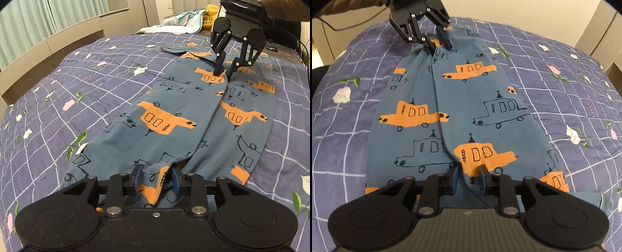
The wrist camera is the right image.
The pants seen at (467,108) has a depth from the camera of 20.4 cm.
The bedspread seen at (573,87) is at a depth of 33.9 cm.
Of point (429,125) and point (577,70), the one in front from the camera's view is point (429,125).
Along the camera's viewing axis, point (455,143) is 17.3 cm out.
